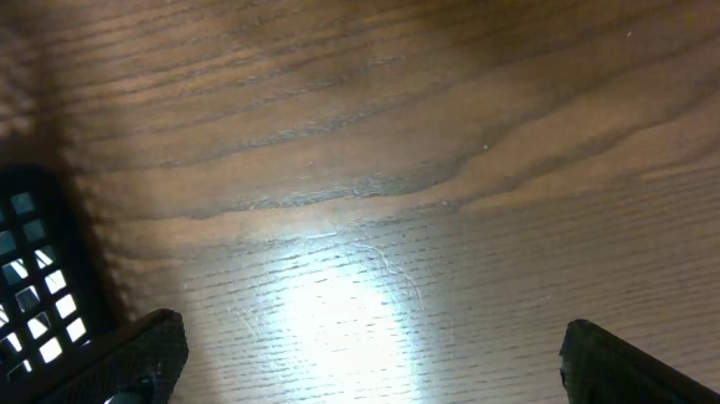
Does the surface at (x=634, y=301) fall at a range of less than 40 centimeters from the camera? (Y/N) Y
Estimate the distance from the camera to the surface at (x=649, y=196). 17.3 centimeters
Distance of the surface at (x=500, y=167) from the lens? 17.6 centimeters
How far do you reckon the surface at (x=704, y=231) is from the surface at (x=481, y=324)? 10.8 centimeters
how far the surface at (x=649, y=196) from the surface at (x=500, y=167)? 6.7 centimeters
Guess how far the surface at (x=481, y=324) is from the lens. 19.6 centimeters
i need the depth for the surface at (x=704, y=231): 17.5 centimeters
